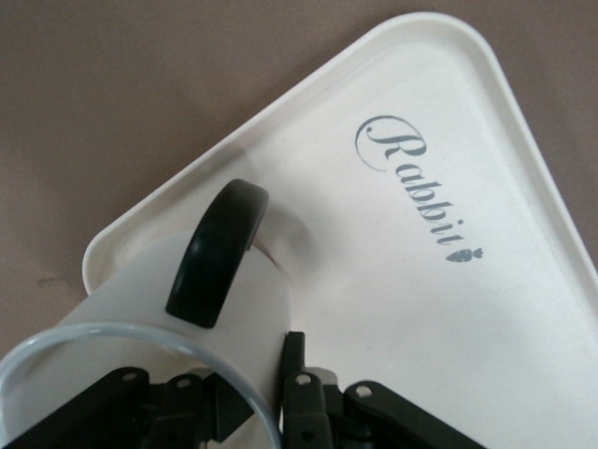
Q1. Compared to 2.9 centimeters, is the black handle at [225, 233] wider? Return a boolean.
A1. False

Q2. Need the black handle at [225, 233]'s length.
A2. 4.7 centimeters.

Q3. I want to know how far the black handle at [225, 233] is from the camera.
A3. 10.4 centimeters.

